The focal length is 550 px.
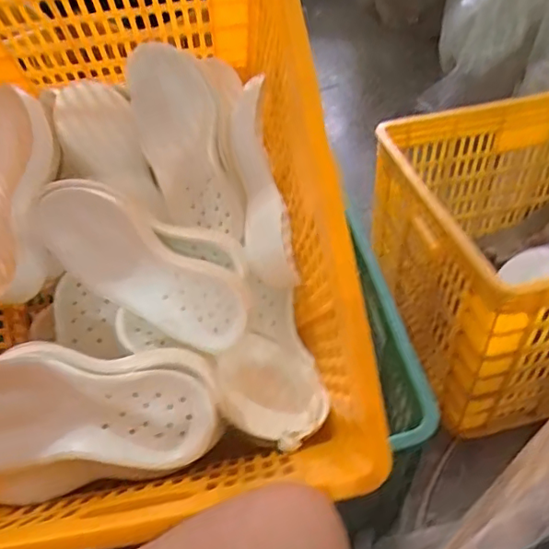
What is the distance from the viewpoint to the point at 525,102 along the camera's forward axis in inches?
45.39

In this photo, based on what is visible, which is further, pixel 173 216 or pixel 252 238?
pixel 173 216

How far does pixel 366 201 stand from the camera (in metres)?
1.560

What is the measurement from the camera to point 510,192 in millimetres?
1312

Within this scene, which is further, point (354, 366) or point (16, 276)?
point (16, 276)

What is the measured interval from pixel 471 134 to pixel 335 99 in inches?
38.83

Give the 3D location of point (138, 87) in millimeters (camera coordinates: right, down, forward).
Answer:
(-198, -272, 794)

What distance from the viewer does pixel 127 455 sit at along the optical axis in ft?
1.937

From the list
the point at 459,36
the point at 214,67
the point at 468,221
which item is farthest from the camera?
the point at 459,36

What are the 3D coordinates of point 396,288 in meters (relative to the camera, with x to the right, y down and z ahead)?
(0.264, 0.031, 1.195)

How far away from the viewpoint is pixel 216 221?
31.38 inches

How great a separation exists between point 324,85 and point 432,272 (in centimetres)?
135.5

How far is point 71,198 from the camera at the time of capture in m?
0.695

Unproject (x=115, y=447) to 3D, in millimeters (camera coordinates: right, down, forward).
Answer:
(-171, 185, 593)

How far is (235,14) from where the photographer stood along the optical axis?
90.0 cm

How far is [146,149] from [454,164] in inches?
28.31

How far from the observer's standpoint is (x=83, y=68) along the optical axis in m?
0.950

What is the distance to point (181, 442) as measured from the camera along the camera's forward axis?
24.01 inches

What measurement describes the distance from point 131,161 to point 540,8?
1294mm

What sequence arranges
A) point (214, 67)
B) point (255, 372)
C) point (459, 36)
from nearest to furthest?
1. point (255, 372)
2. point (214, 67)
3. point (459, 36)

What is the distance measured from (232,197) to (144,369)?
293 mm

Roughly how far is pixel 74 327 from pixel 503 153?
38.38 inches

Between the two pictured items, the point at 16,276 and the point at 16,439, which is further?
the point at 16,276
